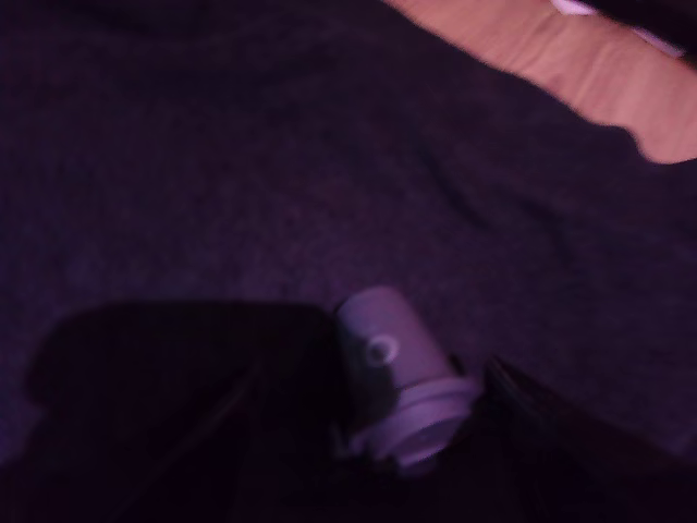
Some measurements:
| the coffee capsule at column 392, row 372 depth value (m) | 0.118 |
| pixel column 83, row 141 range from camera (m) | 0.161 |
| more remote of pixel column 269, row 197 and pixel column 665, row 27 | pixel column 665, row 27 |
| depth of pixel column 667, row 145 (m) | 0.228 |
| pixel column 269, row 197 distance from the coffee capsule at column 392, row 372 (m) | 0.078 |
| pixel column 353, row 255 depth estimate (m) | 0.163 |
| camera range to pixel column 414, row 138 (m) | 0.185 |
